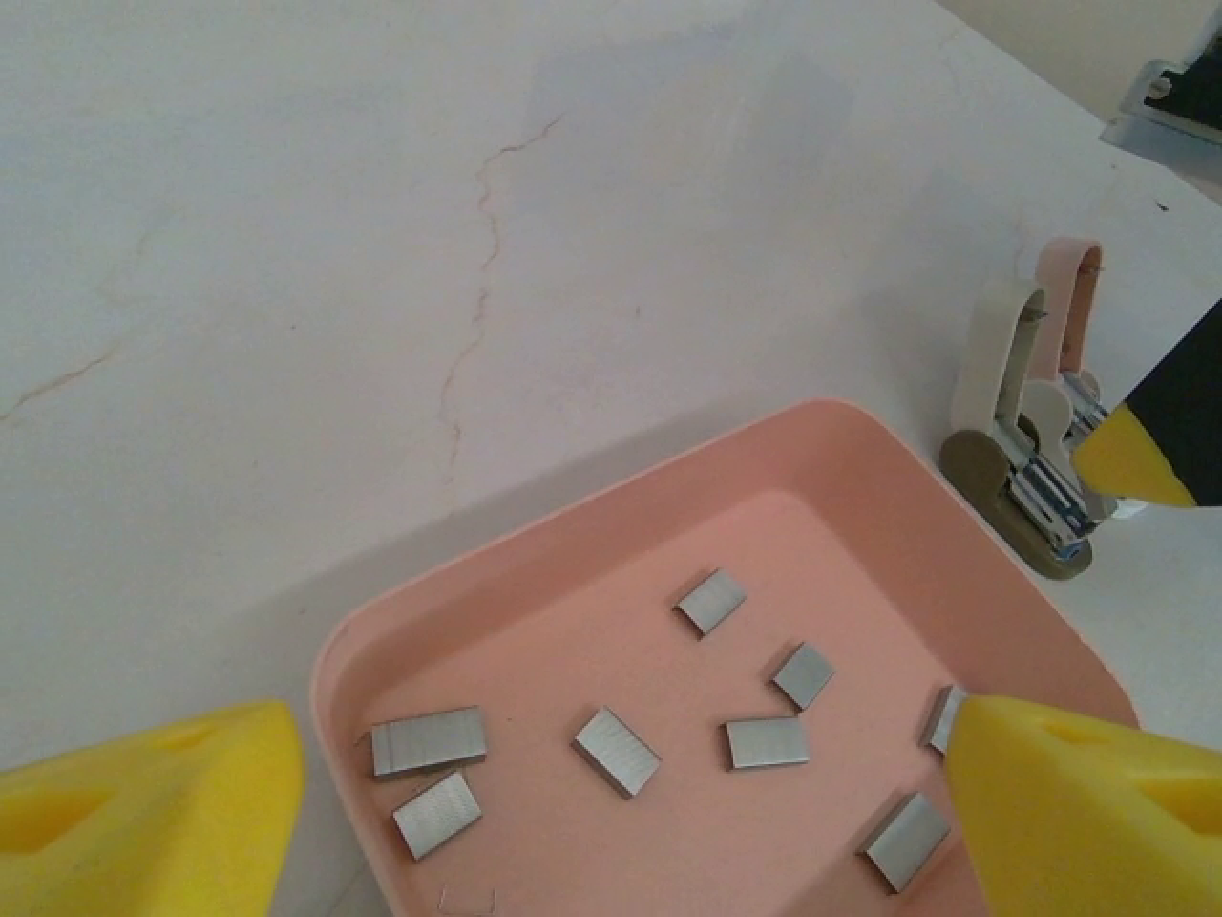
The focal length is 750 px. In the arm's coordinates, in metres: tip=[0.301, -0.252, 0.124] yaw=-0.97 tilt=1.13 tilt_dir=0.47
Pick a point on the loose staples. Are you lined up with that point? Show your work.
Loose staples: pixel (615, 751)
Spot straight below the gripper: (506, 875)
Error right in the image ≈ 0.025 m
Error up in the image ≈ 0.029 m
Image right, in the arm's axes = (cos(yaw), sin(yaw)) = (cos(-0.97), sin(-0.97)) = (0.565, -0.825)
Image up, in the arm's axes = (-sin(yaw), cos(yaw)) = (0.825, 0.565)
Move = error right × image right + error up × image up = 0.025 × (0.565, -0.825) + 0.029 × (0.825, 0.565) = (0.038, -0.004) m
New position = tip + move = (0.301, -0.252) + (0.038, -0.004) = (0.339, -0.256) m
Distance to move = √(0.038² + (-0.004)²) = 0.038 m
Lined up (within 0.02 m)? 0.038 ≥ 0.02, so no
